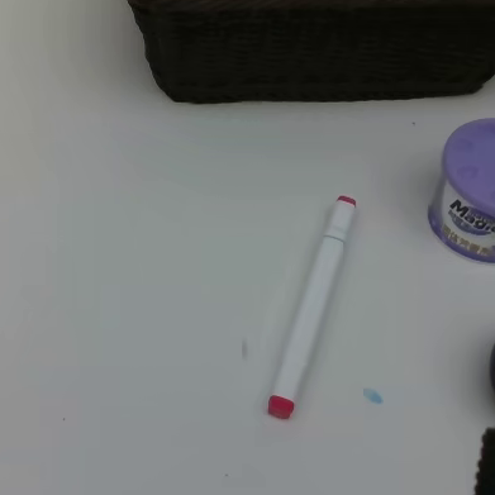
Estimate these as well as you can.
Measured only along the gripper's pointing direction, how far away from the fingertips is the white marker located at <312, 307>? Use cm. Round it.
39 centimetres.

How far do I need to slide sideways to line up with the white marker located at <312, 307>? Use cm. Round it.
7 centimetres to the right.

